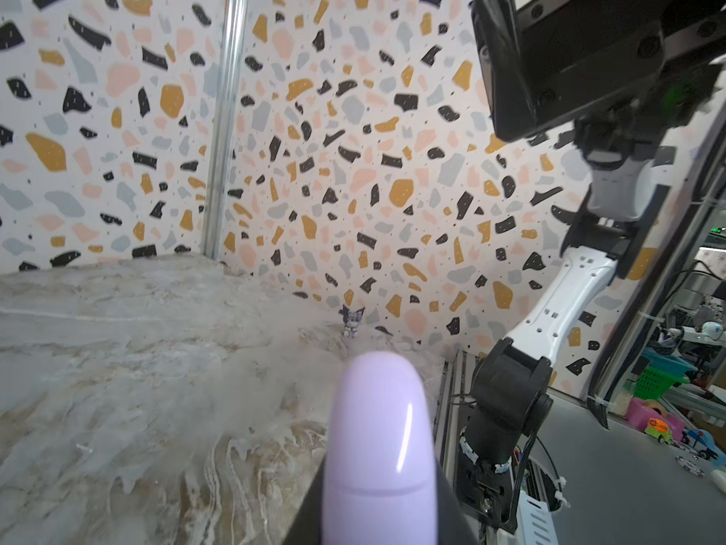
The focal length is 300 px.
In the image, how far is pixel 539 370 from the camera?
0.34m

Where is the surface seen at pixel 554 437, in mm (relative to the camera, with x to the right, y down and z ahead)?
(326, 262, 492)

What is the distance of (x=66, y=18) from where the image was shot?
1.722 feet

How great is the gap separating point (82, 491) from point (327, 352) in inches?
13.60

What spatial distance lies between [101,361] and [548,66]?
0.53 m

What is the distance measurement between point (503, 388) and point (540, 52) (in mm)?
299

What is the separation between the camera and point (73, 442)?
29.2cm

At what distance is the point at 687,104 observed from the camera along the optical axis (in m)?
0.22

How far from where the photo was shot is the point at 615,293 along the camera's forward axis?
600 millimetres

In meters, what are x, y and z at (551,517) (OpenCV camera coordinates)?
(0.226, 0.273, 0.343)

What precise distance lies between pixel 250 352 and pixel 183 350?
0.09 meters

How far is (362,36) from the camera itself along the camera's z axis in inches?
28.34

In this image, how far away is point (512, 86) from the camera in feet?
0.47

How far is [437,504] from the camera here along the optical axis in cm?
6.0

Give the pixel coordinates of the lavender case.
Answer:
(381, 439)

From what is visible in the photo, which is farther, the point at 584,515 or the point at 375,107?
the point at 375,107

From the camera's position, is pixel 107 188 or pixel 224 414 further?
pixel 107 188
